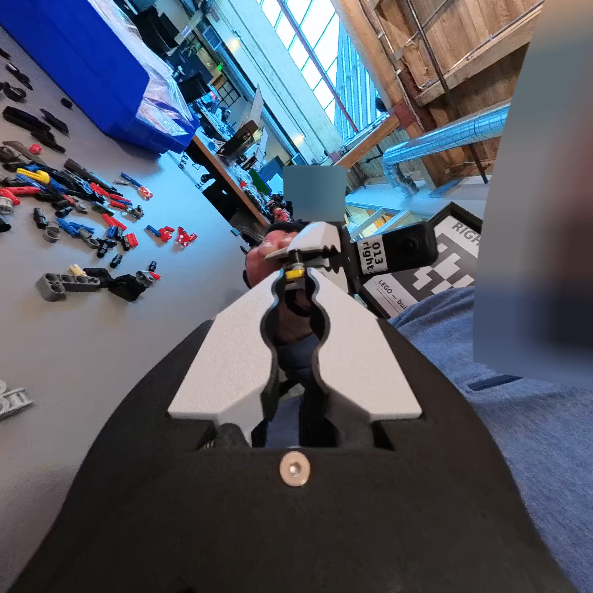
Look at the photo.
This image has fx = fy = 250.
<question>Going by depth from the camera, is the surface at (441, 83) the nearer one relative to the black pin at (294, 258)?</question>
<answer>Nope</answer>
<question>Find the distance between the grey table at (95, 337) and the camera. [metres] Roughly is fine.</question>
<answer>0.15m</answer>
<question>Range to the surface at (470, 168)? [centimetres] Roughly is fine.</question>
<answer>366cm</answer>
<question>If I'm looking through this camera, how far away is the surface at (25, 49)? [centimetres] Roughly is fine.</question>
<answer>31cm</answer>
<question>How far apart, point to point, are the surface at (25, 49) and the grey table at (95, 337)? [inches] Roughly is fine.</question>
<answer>17in</answer>
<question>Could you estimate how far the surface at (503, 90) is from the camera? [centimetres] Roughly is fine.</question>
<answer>272cm</answer>
